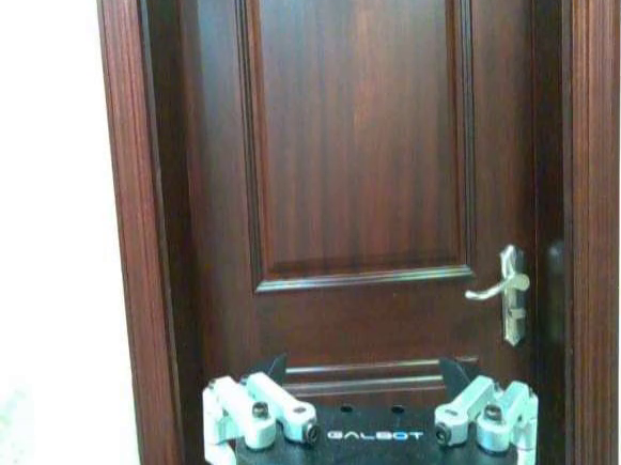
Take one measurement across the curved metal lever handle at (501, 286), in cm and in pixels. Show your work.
Physical size ≈ 11.7 cm
Edge pixels: (465, 295), (528, 280)
Size in the image = √((528 − 465)² + (295 − 280)²) = 65 px
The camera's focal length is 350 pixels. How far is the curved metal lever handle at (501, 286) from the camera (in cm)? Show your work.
Distance = focal length × physical size ÷ size in the image = 350 × 11.7 ÷ 65 = 63.0 cm
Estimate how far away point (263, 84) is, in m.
0.678
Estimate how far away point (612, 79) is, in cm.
53.9
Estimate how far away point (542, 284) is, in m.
0.644
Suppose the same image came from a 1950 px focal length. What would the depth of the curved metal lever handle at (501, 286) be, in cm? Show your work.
Distance = focal length × physical size ÷ size in the image = 1950 × 11.7 ÷ 65 = 351.0 cm
